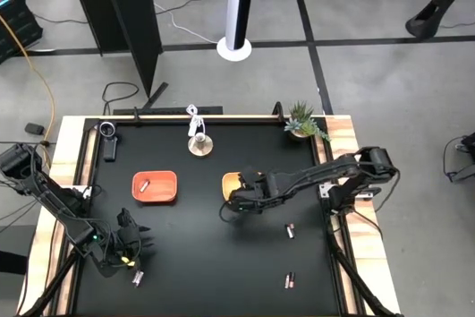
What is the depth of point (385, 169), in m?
0.66
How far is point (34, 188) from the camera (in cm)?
67.5
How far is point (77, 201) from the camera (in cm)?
90.4
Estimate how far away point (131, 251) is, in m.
0.86
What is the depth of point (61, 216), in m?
0.72
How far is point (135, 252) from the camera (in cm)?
85.8
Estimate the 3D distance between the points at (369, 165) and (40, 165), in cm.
81.1
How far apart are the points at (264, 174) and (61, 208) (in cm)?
60.5
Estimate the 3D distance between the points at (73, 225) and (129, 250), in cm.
19.9
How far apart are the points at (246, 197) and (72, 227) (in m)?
0.46
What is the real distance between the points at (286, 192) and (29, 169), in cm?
65.7
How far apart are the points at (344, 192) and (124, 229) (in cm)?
66.5
